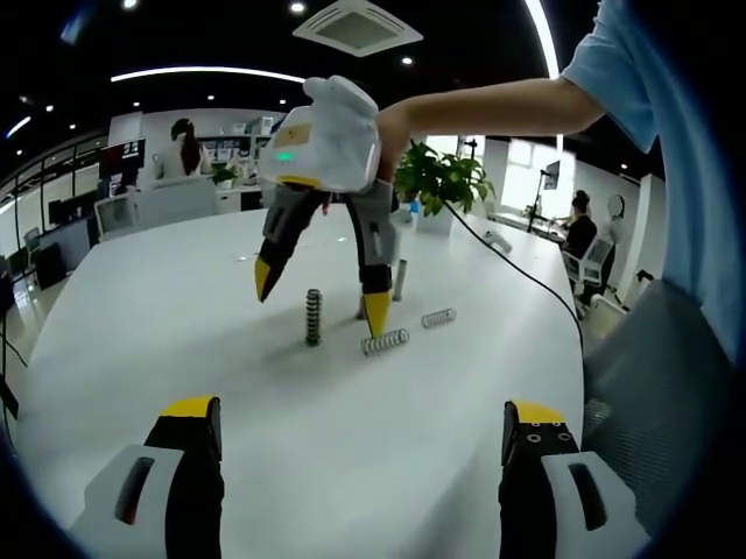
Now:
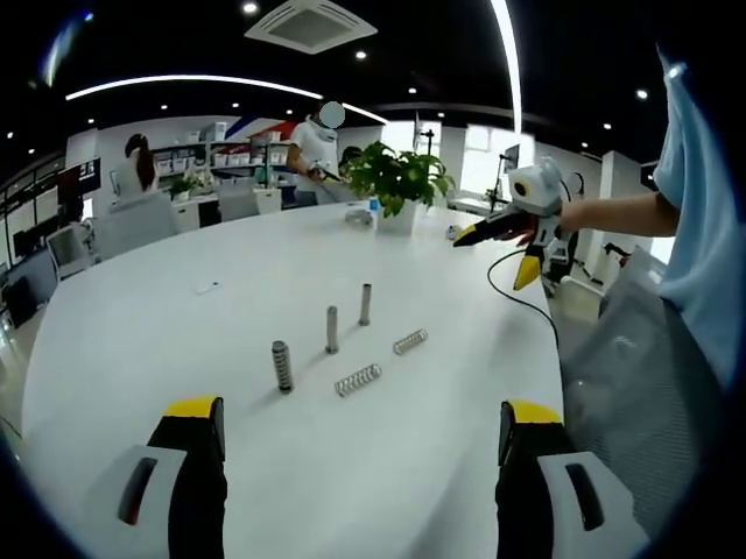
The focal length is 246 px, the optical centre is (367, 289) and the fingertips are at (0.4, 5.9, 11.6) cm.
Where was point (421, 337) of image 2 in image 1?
[449, 315]
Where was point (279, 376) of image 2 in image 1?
[308, 326]
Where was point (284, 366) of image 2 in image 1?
[316, 316]
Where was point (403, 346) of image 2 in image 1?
[432, 320]
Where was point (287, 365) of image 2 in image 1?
[318, 316]
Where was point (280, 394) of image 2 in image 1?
[306, 346]
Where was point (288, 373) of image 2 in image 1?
[318, 325]
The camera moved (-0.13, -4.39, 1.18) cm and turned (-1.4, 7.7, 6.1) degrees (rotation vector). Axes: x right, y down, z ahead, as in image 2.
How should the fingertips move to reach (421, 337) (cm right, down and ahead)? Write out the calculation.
Same point in image 1: (449, 315)
Lens distortion: small
Corrected for the turn = (449, 315) rotated by (1.4, -7.7, -6.1) degrees = (415, 301)
Disparity in y = 301 - 337 = -36 px
Pixels from centre = 301 - 289 = 12 px
Depth = (focal length × move down - pixels from centre × move ahead) / disparity = (246 × (-4.39) - 12 × 1.18) / (-36) = (-1079.94 - 14.16) / (-36) = -1094.1 / (-36) = 30.4 cm
Right of the camera ≈ 6.8 cm
Down from the camera ≈ 6.1 cm
From the fingertips = (right, down, depth) - fingertips = (6.8, 6.1, 30.4) - (0.4, 5.9, 11.6) = (6.4, 0.2, 18.8) cm
Between the fingers? no
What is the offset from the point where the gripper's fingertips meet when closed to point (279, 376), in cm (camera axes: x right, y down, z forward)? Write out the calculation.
Same point in image 1: (308, 326)
Lens distortion: too large to triangulate
Estimated depth ≈ 21.2 cm
Right of the camera ≈ -8.3 cm
Down from the camera ≈ 8.3 cm
From the fingertips = (right, down, depth) - fingertips = (-8.3, 8.3, 21.2) - (0.4, 5.9, 11.6) = (-8.7, 2.4, 9.6) cm
Between the fingers? no
